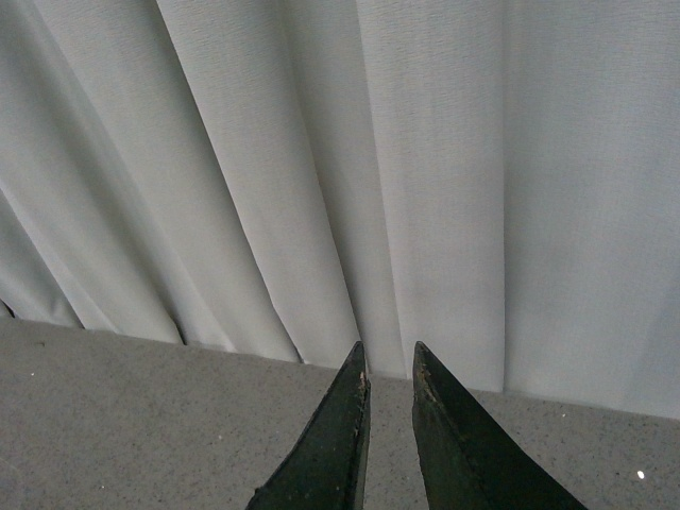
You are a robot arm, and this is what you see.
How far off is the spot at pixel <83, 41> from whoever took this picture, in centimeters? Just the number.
30.2

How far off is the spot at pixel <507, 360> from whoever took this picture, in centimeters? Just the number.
41.9

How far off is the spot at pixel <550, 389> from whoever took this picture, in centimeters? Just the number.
41.0

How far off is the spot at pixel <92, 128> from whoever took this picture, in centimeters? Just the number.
39.5

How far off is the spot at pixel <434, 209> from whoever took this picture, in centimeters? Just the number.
29.6

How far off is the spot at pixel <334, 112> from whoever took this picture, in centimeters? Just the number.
31.1

